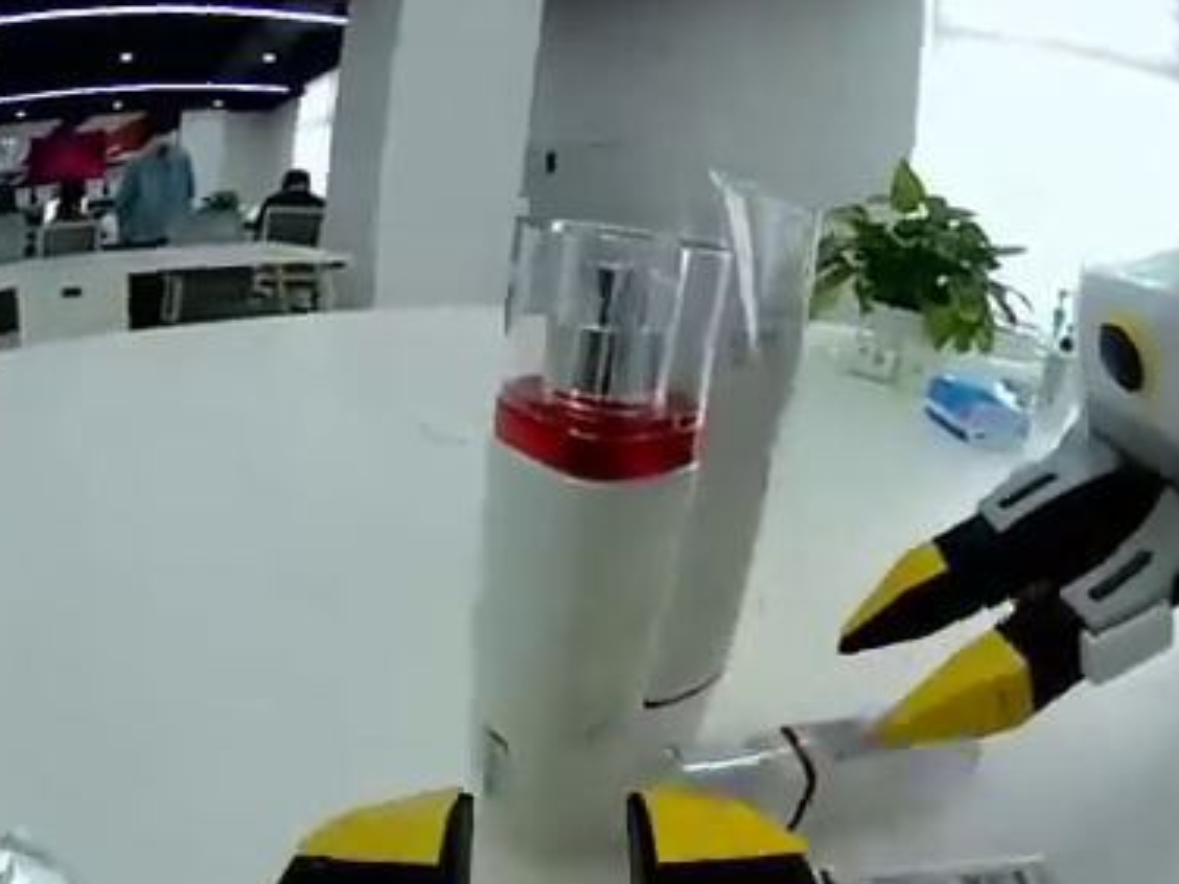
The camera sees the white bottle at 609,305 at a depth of 13 centimetres.
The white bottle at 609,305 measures 4 centimetres across.
